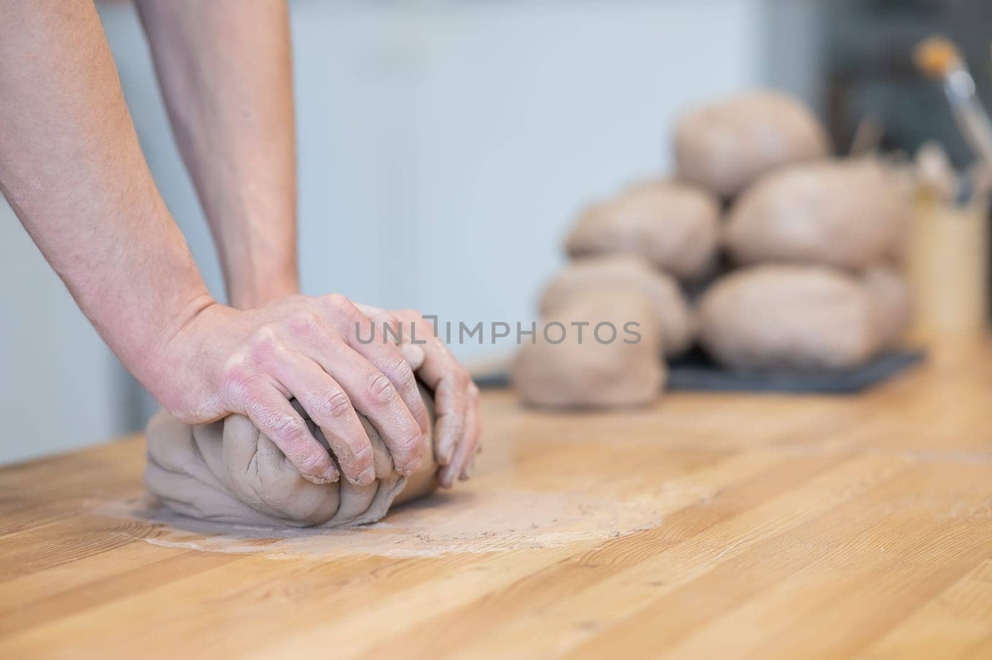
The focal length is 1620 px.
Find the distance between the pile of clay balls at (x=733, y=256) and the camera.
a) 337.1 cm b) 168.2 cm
b)
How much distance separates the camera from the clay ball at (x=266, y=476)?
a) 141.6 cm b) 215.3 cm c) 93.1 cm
c)
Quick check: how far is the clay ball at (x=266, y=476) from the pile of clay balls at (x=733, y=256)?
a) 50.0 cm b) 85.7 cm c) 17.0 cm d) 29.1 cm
b)
